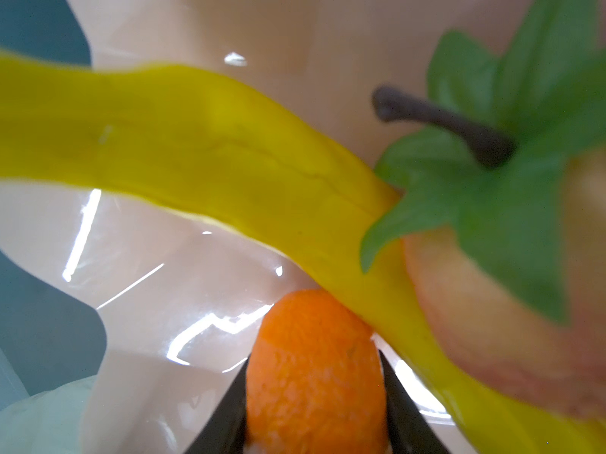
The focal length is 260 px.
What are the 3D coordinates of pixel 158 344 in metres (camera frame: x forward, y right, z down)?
(0.117, -0.064, 0.049)

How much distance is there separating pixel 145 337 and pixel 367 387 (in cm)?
9.8

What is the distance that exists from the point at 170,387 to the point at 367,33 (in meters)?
0.147

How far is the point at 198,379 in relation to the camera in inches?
4.88

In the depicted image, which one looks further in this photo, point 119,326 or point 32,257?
point 119,326

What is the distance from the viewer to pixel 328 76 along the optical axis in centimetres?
6.1

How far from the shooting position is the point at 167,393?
0.120 meters

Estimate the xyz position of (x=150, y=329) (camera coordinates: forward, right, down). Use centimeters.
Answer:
(11.4, -6.6, 4.1)

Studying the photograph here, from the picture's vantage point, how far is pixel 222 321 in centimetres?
11.8

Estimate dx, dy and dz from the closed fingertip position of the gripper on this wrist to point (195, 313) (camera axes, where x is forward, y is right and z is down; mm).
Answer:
(20, -50, -12)

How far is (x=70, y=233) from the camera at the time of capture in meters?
0.089

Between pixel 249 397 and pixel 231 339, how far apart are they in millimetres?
58

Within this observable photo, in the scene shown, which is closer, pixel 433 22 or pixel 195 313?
pixel 433 22

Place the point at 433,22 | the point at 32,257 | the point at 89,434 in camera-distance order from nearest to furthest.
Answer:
the point at 433,22
the point at 32,257
the point at 89,434

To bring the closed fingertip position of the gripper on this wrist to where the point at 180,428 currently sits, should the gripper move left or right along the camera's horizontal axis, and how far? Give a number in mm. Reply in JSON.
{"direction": "left", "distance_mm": 58}

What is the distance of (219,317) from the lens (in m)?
0.117

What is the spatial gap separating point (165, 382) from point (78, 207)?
0.263 feet

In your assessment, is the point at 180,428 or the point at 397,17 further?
the point at 180,428

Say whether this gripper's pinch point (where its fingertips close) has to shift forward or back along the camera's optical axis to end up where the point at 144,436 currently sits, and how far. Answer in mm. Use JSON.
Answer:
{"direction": "forward", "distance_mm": 20}

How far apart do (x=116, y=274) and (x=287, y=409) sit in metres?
0.083

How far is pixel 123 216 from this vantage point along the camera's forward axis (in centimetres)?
9.2

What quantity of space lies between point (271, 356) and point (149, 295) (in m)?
0.070

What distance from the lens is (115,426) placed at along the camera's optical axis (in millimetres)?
111

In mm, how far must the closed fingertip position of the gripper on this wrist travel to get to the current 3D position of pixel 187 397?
67

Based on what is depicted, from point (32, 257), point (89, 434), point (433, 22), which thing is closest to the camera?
point (433, 22)

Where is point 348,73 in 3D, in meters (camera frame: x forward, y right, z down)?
(0.060, 0.011, -0.035)

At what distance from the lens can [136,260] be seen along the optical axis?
102 millimetres
